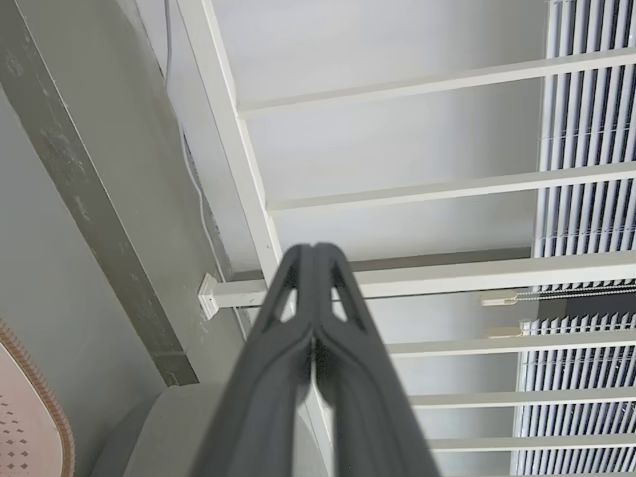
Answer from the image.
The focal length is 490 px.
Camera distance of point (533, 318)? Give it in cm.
about 109.5 cm
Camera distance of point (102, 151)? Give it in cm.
about 69.8 cm
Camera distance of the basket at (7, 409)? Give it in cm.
about 46.8 cm
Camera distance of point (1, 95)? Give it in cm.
about 60.8 cm
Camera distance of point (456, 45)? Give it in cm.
about 91.9 cm
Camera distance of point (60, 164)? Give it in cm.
about 67.1 cm
